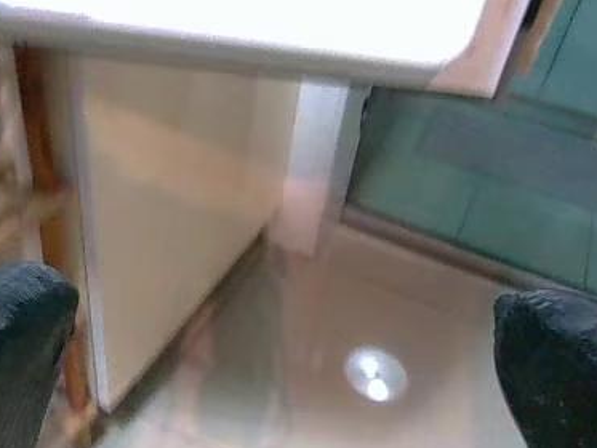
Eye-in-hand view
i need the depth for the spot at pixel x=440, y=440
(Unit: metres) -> Approximately 0.943 metres.
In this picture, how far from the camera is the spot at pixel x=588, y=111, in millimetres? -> Approximately 1098 millimetres.
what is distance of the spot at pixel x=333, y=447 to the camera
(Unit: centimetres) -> Approximately 91.7 centimetres.
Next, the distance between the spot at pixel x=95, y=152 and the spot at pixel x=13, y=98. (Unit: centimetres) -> Approximately 9.8 centimetres.
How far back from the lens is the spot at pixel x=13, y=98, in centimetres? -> Approximately 53.5 centimetres.
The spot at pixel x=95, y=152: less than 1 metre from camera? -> Yes.
